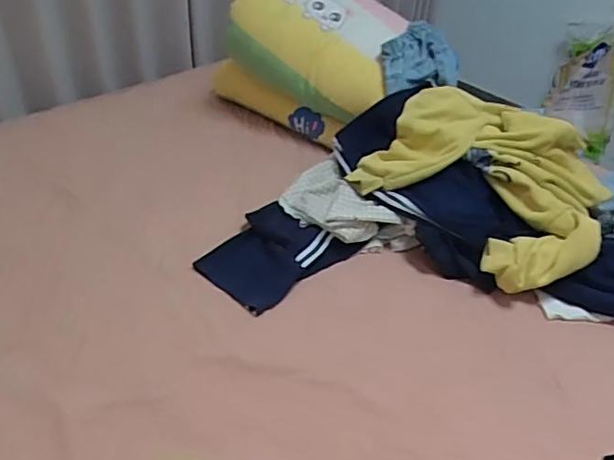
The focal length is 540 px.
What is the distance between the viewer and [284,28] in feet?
4.39

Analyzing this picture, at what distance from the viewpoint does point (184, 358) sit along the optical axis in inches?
37.35

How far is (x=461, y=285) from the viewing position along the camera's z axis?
112.4cm

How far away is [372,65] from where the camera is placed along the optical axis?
4.352 feet

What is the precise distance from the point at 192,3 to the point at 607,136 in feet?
6.29

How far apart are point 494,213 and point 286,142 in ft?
2.05

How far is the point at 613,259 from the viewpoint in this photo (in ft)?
3.63

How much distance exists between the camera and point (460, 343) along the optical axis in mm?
1046

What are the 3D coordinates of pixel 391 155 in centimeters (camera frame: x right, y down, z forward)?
(19.5, -17.1, 124.0)

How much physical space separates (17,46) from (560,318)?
1.64 m

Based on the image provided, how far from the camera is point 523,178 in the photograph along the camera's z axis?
3.812 feet

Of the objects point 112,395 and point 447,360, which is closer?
point 112,395

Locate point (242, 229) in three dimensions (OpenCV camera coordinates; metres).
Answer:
(-0.142, -0.001, 1.216)

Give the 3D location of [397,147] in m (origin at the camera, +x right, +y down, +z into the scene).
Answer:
(0.207, -0.190, 1.240)

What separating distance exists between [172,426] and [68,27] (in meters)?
1.42

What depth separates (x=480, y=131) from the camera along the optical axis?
4.070 feet

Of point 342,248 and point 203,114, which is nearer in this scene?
point 342,248

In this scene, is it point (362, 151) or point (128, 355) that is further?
point (362, 151)

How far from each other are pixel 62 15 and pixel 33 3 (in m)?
0.10

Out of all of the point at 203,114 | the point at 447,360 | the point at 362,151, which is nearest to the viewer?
the point at 447,360

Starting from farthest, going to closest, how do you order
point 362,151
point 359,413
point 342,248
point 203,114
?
point 203,114
point 362,151
point 342,248
point 359,413

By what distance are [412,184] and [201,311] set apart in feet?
1.71

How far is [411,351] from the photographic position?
102.3 centimetres
